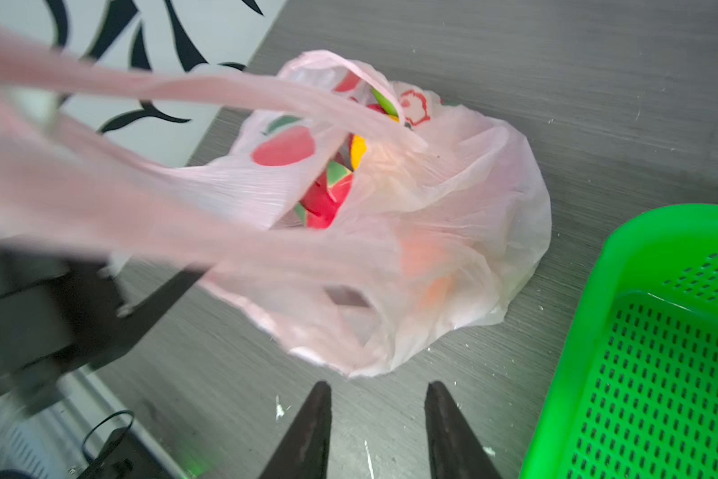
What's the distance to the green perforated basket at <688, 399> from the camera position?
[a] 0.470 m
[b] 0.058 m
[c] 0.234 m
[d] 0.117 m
[c] 0.234 m
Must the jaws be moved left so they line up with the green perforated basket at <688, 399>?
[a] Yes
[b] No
[b] No
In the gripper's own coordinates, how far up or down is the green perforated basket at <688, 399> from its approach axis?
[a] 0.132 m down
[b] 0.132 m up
[a] 0.132 m down
